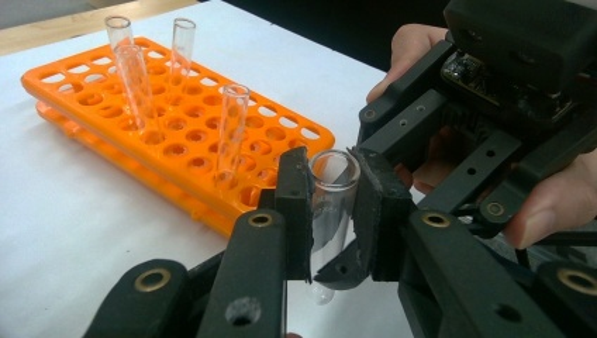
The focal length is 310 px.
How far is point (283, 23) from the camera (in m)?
1.207
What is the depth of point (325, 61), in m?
0.472
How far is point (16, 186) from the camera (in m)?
0.231
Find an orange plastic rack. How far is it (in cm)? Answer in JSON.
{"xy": [75, 88], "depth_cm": 25.4}
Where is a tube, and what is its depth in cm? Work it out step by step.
Position in the image: (235, 92)
Opposite edges: (220, 134), (243, 137)
Size in the image = √((243 - 220)² + (137 - 134)²) = 23 px
Actual size ≈ 1.4 cm
Distance = focal length × actual size / size in the image = 310 × 1.4 / 23 = 18.9 cm
